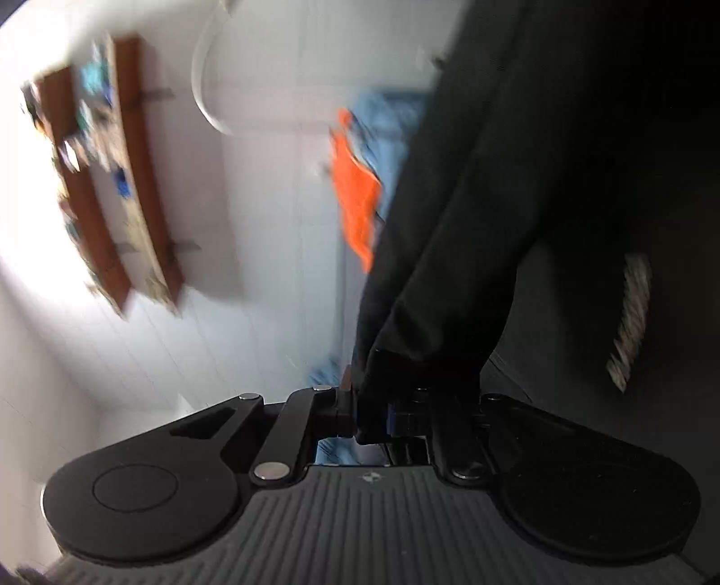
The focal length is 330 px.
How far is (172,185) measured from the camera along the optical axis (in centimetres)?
112.7

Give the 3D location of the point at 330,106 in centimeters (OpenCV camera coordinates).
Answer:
(-13.2, -64.9, 104.1)

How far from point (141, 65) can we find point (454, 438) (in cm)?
131.4

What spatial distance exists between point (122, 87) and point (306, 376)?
194.5 centimetres

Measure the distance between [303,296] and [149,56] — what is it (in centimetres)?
131.1

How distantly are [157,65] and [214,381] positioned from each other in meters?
1.978

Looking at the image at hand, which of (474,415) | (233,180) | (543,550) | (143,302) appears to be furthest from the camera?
(143,302)

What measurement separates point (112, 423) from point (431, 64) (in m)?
3.544

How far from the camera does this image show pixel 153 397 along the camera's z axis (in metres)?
2.274

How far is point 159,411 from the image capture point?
246.5 centimetres

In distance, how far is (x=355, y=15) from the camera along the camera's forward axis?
801 mm

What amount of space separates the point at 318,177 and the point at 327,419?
126.8cm

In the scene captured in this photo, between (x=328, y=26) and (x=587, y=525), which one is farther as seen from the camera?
(x=328, y=26)

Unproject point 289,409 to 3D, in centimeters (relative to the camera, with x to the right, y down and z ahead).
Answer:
(-2.0, 3.0, 8.3)

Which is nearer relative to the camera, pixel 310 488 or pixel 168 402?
pixel 310 488

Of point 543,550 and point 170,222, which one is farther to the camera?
point 170,222

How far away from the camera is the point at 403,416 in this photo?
0.301 ft

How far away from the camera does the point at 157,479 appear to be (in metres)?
0.047

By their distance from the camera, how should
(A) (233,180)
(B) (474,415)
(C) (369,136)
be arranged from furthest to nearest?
1. (A) (233,180)
2. (C) (369,136)
3. (B) (474,415)

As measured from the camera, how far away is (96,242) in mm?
1112

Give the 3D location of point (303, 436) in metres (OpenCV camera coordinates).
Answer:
(-0.014, 0.031, 0.070)

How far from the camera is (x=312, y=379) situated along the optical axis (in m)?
2.099

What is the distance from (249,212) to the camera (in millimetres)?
1305
